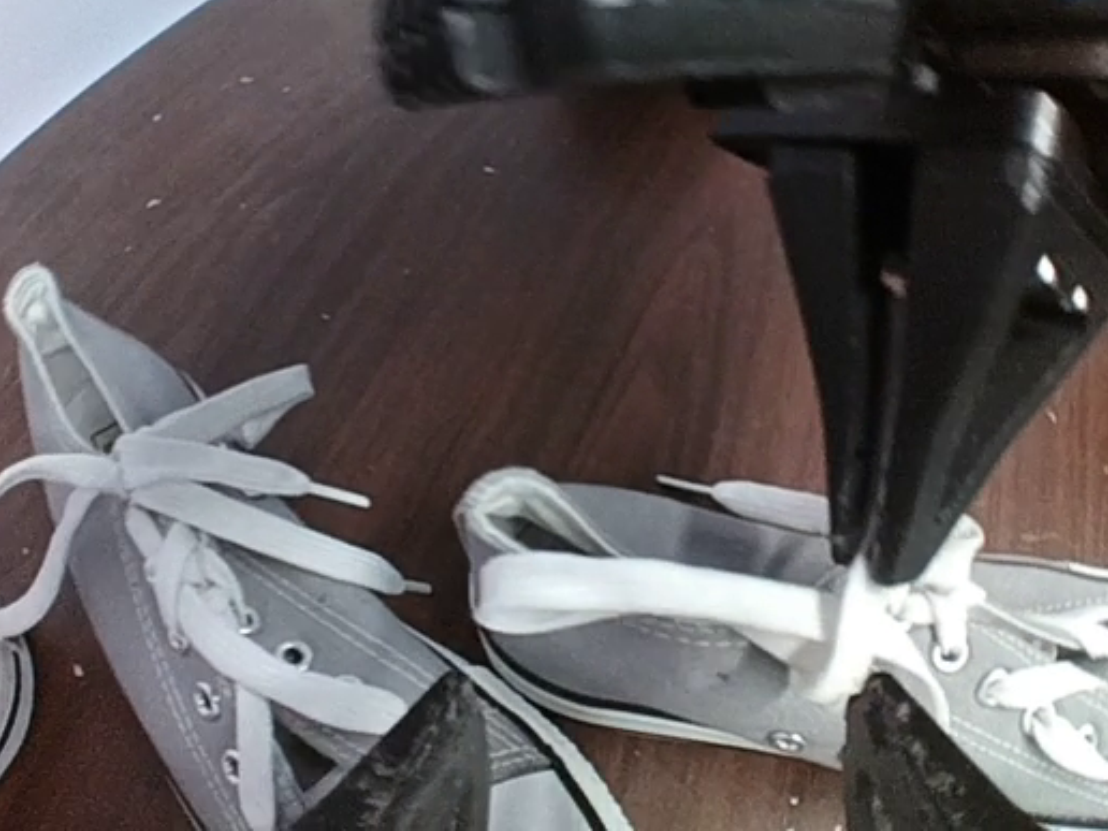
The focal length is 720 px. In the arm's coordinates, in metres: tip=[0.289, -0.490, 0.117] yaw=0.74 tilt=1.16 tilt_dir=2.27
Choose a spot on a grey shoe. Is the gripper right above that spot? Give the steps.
Grey shoe: pixel (733, 668)
Spot straight below the gripper: (629, 786)
Offset right in the image ≈ 0.018 m
Offset up in the image ≈ 0.018 m
Image right, in the arm's axes = (cos(yaw), sin(yaw)) = (cos(0.74), sin(0.74)) = (0.738, 0.674)
Image up, in the arm's axes = (-sin(yaw), cos(yaw)) = (-0.674, 0.738)
Move = offset right × image right + offset up × image up = 0.018 × (0.738, 0.674) + 0.018 × (-0.674, 0.738) = (0.001, 0.025) m
Goal = tip + move = (0.289, -0.490) + (0.001, 0.025) = (0.290, -0.465) m
Length of the move = √(0.001² + 0.025²) = 0.025 m
Lined up (within 0.02 m)? 0.025 ≥ 0.02, so no
